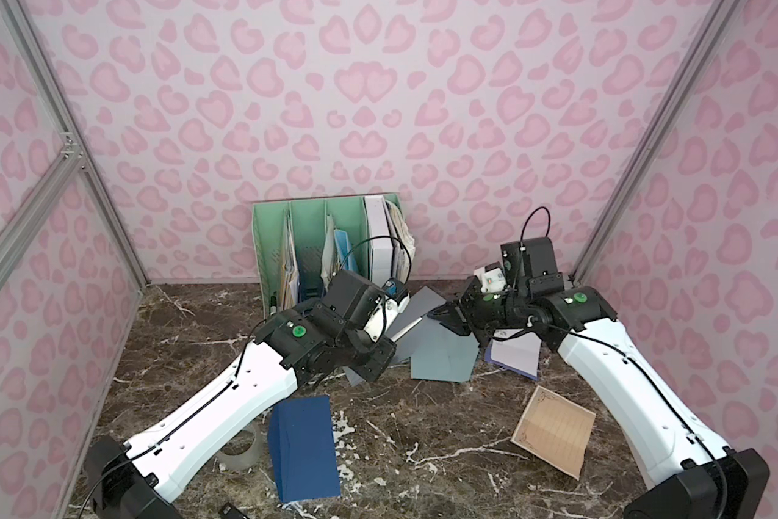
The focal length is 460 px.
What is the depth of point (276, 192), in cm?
107.5
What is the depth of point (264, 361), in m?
0.503
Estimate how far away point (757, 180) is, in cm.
75.2
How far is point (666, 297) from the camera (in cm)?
96.1
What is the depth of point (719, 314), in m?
0.833
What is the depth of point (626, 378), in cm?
49.1
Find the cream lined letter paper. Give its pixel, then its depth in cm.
(551, 427), 95.6 cm
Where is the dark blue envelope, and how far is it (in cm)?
(304, 455), 92.1 cm
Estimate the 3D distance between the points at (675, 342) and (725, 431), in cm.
19.4
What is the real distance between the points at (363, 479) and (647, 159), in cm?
89.4
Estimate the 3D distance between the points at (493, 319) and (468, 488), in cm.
38.5
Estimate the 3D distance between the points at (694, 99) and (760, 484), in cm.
77.5
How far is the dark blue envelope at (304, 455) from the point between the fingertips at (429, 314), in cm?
38.6
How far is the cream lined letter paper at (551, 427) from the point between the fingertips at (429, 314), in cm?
40.8
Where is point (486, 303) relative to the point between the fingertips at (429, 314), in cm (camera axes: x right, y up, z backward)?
6.1, 1.7, 11.0
